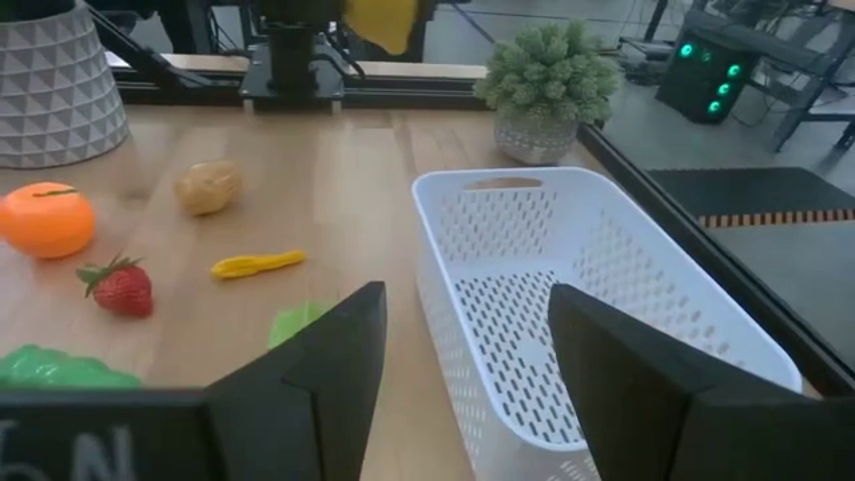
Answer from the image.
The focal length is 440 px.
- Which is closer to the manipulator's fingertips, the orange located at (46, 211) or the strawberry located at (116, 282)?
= strawberry
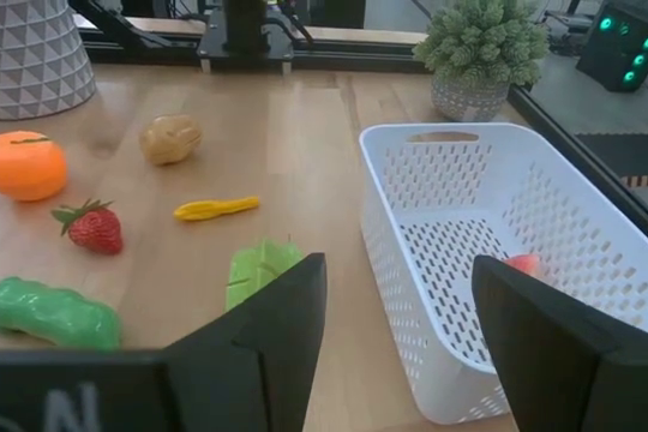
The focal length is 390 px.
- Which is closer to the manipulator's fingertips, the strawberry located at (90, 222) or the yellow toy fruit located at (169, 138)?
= strawberry
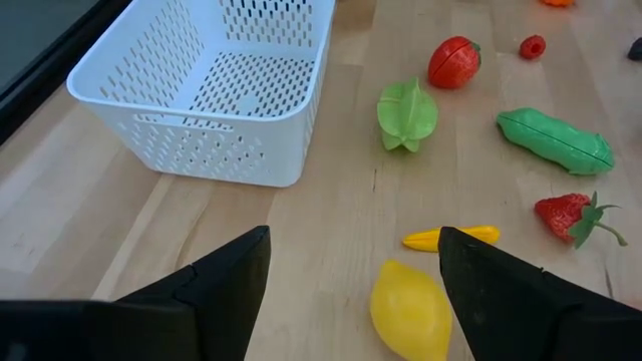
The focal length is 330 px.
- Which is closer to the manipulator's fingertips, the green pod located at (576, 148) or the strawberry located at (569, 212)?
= strawberry
